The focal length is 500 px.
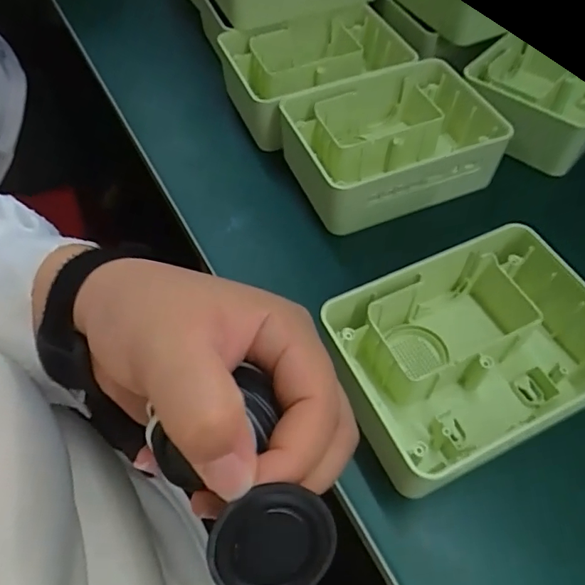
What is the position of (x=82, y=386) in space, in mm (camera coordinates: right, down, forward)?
(-93, 42, 222)

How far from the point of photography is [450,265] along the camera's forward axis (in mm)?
304

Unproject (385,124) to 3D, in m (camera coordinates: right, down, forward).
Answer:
(0.079, -0.143, 0.427)

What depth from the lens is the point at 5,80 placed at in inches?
26.87

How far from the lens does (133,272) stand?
0.206m

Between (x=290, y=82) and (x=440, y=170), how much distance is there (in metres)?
0.162

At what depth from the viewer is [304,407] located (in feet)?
0.545

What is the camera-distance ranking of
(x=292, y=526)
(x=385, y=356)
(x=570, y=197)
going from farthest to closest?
(x=570, y=197) > (x=385, y=356) > (x=292, y=526)

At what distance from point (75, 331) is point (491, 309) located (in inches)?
10.16

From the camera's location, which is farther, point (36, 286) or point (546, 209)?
point (546, 209)

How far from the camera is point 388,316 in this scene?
30.3 centimetres

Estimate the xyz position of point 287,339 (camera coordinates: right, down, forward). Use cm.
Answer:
(-0.2, 1.7, 18.4)

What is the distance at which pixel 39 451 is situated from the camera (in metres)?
0.206

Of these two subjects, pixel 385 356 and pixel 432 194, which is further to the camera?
pixel 432 194

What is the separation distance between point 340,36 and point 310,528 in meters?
0.448

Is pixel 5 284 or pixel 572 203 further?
pixel 572 203

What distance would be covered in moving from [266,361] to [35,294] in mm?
116

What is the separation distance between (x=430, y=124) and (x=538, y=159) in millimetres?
85

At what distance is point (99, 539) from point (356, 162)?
11.43 inches

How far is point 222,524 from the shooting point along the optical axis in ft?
0.485

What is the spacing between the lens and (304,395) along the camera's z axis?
0.554ft

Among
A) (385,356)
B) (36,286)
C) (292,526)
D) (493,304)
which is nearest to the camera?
(292,526)

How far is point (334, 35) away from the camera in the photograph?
466mm
